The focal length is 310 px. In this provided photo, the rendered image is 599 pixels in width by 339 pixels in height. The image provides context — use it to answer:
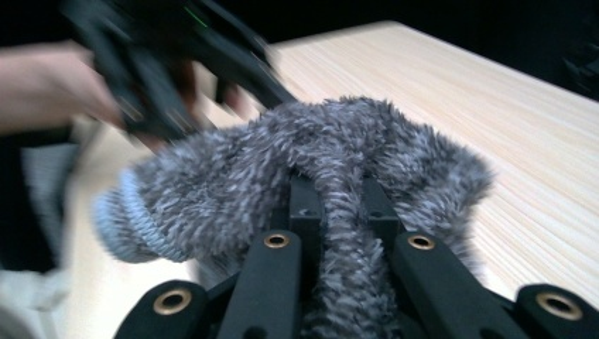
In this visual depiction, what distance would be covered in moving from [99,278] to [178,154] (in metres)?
0.197

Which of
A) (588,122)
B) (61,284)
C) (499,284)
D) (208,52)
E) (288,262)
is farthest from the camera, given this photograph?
(588,122)

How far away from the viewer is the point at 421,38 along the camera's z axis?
58.1cm

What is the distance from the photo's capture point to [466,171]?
0.318 feet

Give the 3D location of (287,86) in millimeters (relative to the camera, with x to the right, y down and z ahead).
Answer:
(-17, -120, 448)

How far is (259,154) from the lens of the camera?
0.091 m

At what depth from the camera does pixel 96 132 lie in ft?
1.220

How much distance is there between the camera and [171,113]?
147mm

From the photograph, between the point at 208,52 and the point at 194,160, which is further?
the point at 208,52

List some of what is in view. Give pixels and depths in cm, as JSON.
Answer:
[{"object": "grey cover", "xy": [283, 170], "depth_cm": 9.0}]

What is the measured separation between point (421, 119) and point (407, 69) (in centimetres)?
14.2

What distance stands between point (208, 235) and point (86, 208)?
0.260m

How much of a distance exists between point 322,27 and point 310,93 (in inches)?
16.58

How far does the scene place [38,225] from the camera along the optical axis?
1.398 ft

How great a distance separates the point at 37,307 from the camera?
291 millimetres

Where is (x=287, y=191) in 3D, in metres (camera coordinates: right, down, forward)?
(-0.003, 0.006, 0.090)

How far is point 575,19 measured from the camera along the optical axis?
124.8cm

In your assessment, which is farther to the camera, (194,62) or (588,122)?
(588,122)
